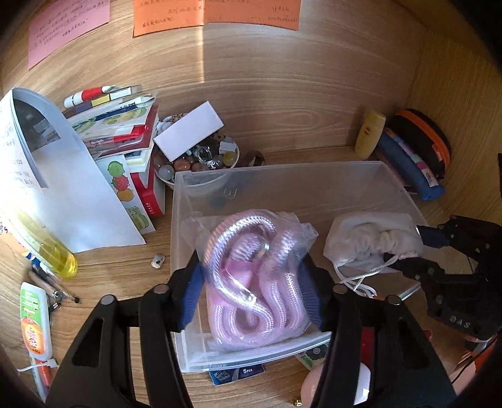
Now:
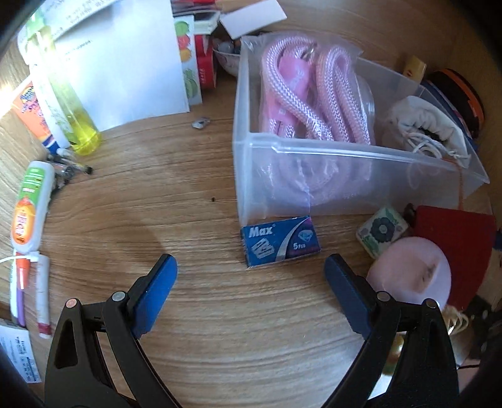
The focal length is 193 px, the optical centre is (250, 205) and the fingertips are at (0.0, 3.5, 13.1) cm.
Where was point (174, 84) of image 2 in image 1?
[123, 224]
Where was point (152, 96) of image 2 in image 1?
[107, 232]
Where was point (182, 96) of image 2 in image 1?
[134, 233]
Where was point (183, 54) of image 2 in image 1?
[124, 195]
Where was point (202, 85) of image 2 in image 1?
[151, 215]
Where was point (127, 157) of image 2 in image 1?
[104, 292]
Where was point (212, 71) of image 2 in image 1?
[157, 202]
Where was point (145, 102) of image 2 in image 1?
[103, 236]
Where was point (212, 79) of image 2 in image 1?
[159, 208]
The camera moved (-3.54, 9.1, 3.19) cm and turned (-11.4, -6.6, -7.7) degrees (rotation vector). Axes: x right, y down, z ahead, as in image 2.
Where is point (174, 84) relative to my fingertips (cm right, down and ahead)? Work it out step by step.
In image 1: (123, 224)
Lens distortion: too large to triangulate
Depth by eye ≈ 15.9 cm
Right of the camera ≈ -7.9 cm
Down from the camera ≈ -12.4 cm
Offset = (right, down, depth) - fingertips = (-7.9, -12.4, 15.9) - (0.0, 3.5, 13.1) = (-7.9, -15.9, 2.8) cm
Between the fingers? no
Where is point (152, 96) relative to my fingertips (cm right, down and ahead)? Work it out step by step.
In image 1: (107, 232)
Lens distortion: too large to triangulate
Depth by eye ≈ 16.5 cm
Right of the camera ≈ -10.6 cm
Down from the camera ≈ -11.7 cm
Offset = (right, down, depth) - fingertips = (-10.6, -11.7, 16.5) - (0.0, 3.5, 13.1) = (-10.6, -15.2, 3.4) cm
Between the fingers? no
